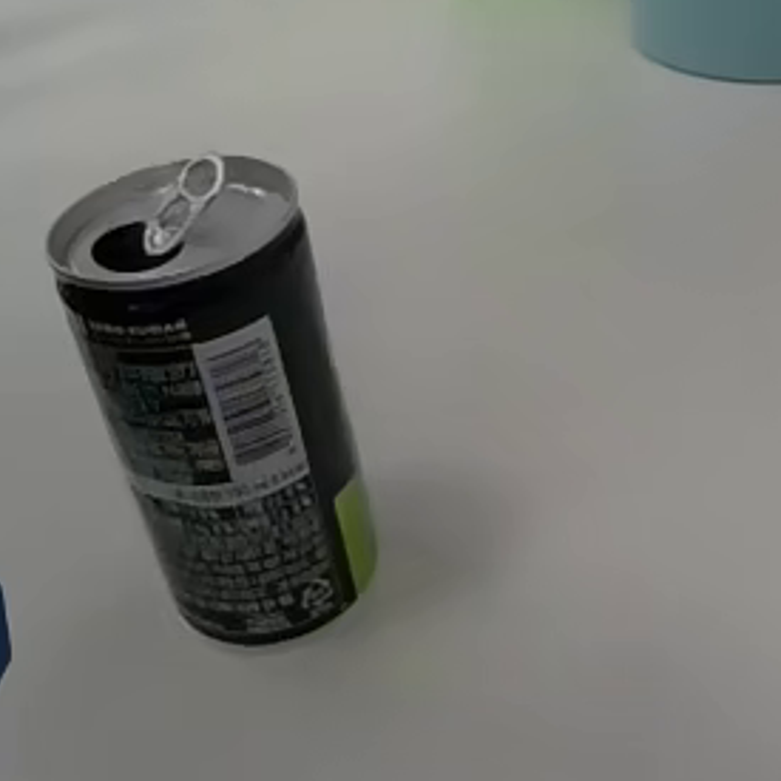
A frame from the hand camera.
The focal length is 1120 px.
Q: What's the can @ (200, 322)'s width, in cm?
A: 4.8 centimetres
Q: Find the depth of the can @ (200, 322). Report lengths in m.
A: 0.213 metres
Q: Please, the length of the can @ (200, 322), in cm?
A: 11.1 centimetres
